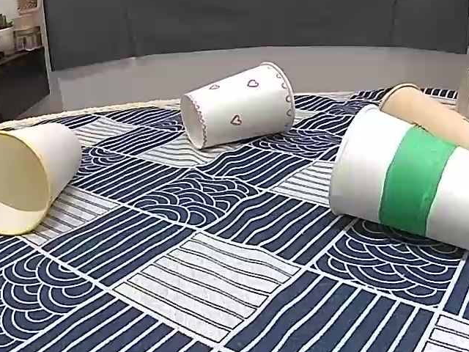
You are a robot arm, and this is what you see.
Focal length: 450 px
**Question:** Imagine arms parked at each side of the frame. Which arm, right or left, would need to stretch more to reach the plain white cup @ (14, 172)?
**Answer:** Right

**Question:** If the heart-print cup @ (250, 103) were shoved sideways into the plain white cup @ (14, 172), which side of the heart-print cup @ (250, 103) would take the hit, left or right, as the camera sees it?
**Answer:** Left

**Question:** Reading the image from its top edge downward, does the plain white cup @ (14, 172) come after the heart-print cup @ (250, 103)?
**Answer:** Yes

